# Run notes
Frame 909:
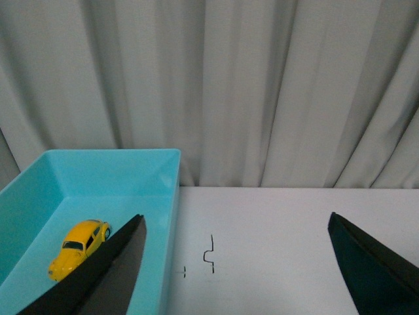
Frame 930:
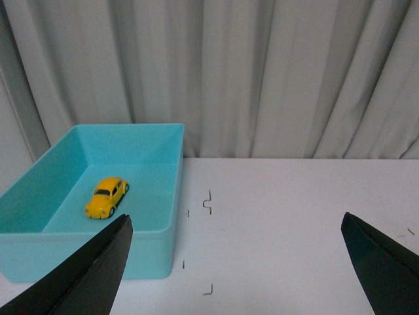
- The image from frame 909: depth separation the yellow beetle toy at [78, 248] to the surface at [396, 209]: 14.6 centimeters
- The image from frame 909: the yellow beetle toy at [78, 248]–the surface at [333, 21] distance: 47.3 centimeters
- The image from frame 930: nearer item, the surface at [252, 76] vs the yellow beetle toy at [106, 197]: the yellow beetle toy at [106, 197]
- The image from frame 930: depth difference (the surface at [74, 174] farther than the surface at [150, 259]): 20.2 centimeters
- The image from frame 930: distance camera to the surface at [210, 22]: 45.1 centimeters
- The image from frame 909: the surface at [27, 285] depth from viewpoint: 35.1 centimeters
